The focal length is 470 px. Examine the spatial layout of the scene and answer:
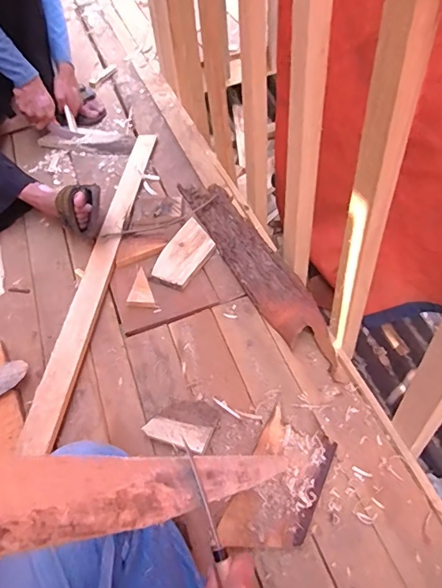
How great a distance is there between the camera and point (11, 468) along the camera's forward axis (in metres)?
0.314

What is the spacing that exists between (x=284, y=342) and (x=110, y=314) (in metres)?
0.344

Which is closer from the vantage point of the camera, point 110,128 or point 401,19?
point 401,19

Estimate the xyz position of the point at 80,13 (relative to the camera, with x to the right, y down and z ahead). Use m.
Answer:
(-0.572, -1.140, 1.921)

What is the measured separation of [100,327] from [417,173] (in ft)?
2.833

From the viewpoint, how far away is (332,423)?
2.495ft

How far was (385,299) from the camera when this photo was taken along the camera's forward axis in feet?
4.753

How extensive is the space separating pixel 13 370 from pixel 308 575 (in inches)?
22.71

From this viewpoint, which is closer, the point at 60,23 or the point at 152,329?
the point at 152,329

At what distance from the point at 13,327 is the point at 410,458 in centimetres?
75.5

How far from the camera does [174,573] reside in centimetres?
50.0

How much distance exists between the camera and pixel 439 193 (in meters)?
1.182

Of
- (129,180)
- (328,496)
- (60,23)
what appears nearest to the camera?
(328,496)

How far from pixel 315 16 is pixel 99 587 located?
704mm

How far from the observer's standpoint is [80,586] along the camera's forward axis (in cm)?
45.1

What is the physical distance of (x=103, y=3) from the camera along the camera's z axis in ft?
6.568

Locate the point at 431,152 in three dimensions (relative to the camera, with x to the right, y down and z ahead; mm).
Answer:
(507, -341, 1139)

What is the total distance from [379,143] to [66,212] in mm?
690

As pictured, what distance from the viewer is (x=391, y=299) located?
1.441m

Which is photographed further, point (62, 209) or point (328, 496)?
point (62, 209)

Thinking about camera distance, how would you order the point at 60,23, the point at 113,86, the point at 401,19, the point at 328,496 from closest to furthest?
1. the point at 401,19
2. the point at 328,496
3. the point at 60,23
4. the point at 113,86

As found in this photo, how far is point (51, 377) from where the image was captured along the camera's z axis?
821 millimetres

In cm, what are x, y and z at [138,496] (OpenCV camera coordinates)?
(-7.1, 17.3, 40.5)
